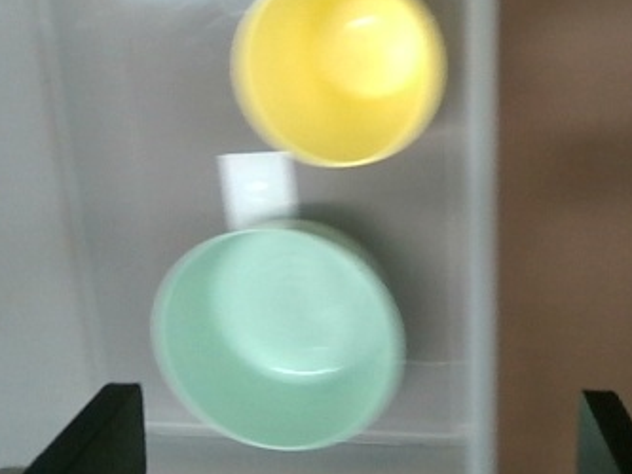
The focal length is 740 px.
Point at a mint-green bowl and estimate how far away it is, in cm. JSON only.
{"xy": [276, 323], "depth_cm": 40.3}
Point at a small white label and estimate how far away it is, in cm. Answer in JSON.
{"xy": [259, 181], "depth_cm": 38.6}
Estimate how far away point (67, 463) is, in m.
0.117
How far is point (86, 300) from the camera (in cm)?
41.1
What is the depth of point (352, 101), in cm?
35.3
